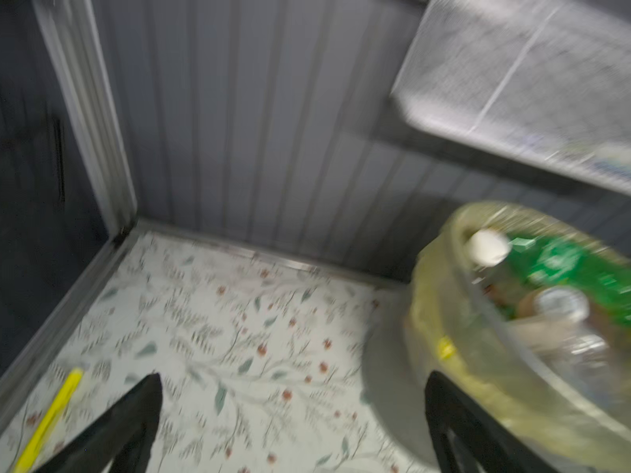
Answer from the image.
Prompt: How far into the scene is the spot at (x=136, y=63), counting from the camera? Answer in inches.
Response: 14.1 inches

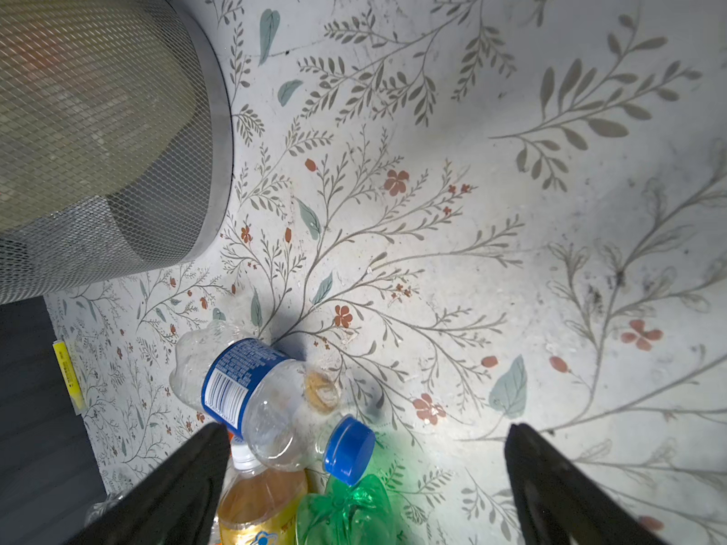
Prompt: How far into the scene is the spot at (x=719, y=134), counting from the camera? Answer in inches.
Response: 4.0 inches

